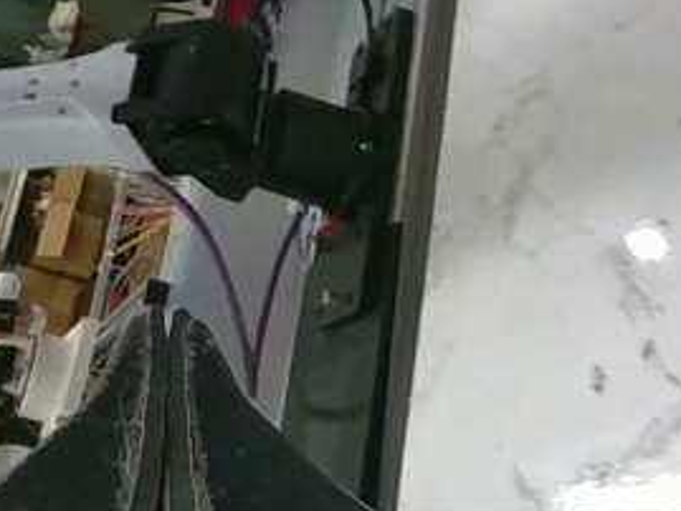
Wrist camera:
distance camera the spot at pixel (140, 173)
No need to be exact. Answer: 57 centimetres
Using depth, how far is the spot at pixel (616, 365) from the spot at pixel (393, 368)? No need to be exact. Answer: 18 centimetres
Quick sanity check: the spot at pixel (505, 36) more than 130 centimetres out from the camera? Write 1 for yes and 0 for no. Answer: 0
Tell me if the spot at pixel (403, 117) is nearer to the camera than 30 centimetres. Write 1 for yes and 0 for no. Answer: 0
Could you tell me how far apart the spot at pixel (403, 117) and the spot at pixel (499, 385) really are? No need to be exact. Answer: 20 centimetres
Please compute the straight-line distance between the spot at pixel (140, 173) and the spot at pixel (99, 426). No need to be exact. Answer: 48 centimetres
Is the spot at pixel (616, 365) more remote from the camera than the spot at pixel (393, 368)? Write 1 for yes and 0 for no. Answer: 0
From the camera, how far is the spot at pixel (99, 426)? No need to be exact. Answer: 10 centimetres
